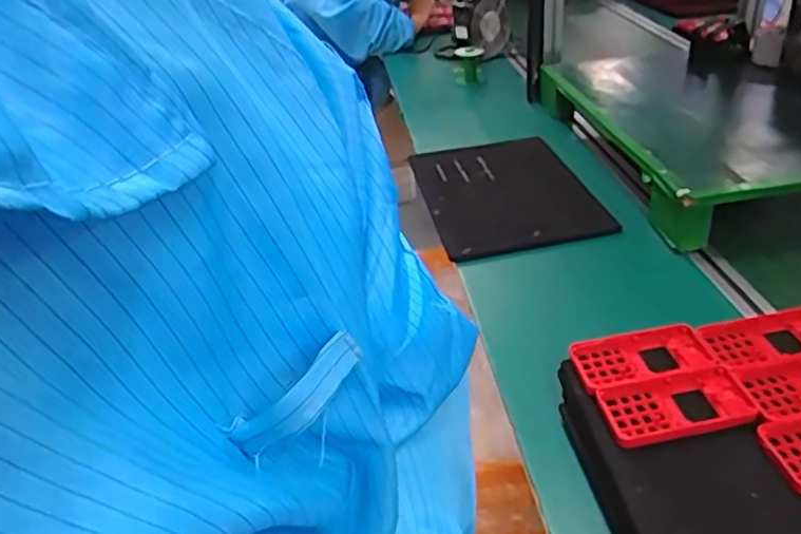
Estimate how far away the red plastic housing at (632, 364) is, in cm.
61.3
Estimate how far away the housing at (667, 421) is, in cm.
56.2
